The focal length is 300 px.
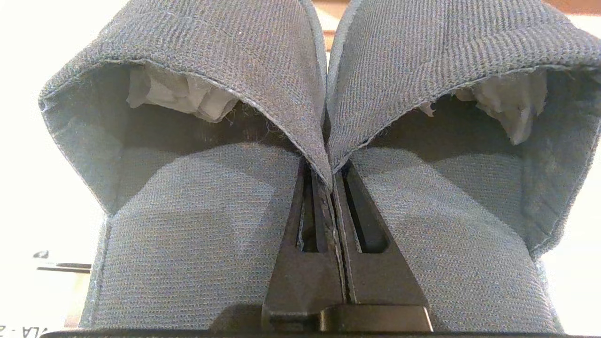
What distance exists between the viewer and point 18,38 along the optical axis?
0.714 metres

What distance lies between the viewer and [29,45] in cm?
71.8

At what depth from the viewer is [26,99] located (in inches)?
27.28

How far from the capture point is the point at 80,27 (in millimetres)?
666

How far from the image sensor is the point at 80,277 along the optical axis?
38.6 cm

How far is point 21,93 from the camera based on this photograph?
0.697 metres

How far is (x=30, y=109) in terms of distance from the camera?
0.686 meters

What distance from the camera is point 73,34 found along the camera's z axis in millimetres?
689

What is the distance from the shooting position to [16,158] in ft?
2.170
